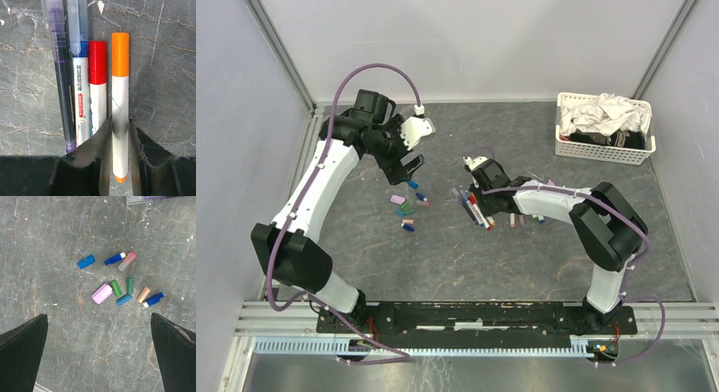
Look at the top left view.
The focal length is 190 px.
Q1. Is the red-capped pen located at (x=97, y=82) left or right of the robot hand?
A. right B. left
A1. B

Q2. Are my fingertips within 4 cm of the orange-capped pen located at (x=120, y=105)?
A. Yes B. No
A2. A

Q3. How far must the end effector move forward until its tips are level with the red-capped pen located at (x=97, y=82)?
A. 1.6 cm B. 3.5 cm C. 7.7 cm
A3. A

